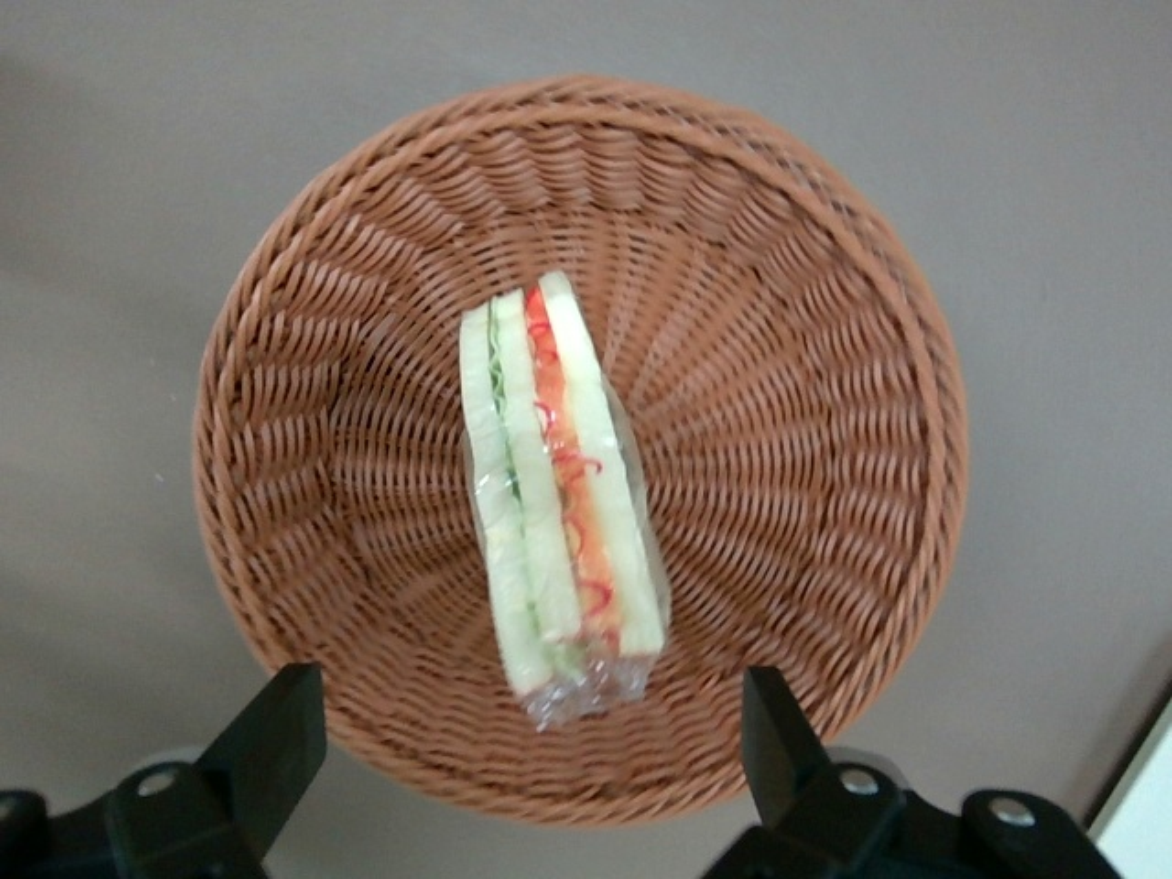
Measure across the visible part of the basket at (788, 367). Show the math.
True span ≈ 28.8 cm
Edges: (250, 642), (908, 259)
Span in the image = √((908 - 250)² + (642 - 259)²) = 761 px
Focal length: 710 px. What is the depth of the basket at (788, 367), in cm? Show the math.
Depth = focal length × true span / span in the image = 710 × 28.8 / 761 = 26.9 cm
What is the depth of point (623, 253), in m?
0.289
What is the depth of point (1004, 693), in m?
0.348
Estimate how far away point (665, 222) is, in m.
0.284
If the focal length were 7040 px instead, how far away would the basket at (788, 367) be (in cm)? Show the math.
Depth = focal length × true span / span in the image = 7040 × 28.8 / 761 = 266.4 cm
